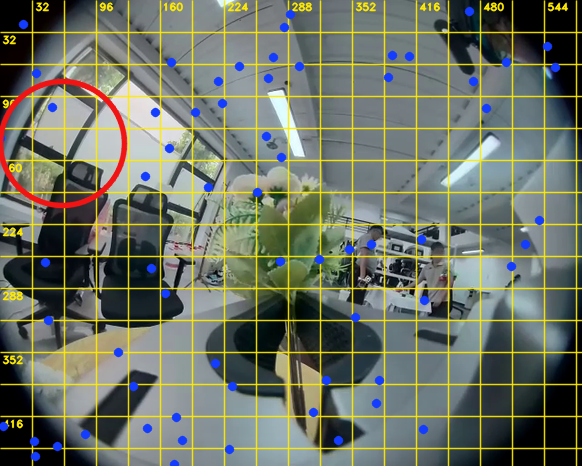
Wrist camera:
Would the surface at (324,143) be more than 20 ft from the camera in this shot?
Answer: No
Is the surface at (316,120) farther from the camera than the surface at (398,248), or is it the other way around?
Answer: surface at (398,248)
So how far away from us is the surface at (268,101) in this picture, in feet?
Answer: 5
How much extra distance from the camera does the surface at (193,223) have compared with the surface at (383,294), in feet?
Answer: 4
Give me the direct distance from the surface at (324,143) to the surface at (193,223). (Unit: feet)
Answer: 10
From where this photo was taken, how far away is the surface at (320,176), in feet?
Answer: 10
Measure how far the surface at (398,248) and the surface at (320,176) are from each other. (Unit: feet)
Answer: 8
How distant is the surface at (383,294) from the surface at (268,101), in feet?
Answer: 11
